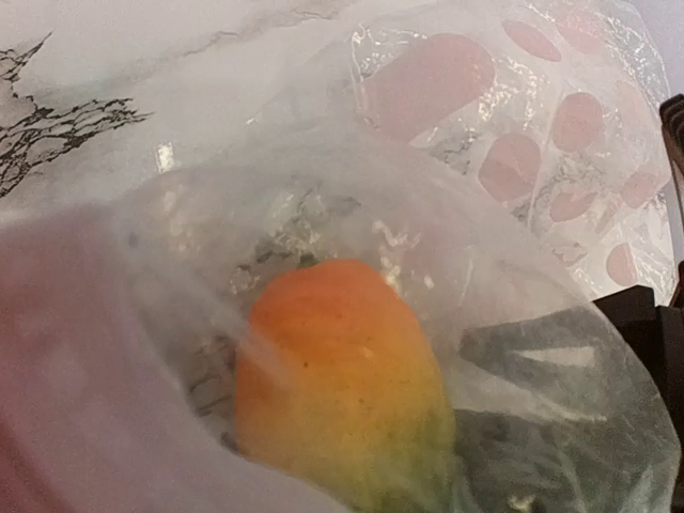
1. How far is the mango at [357, 422] from where the fingertips are?
Approximately 0.8 inches
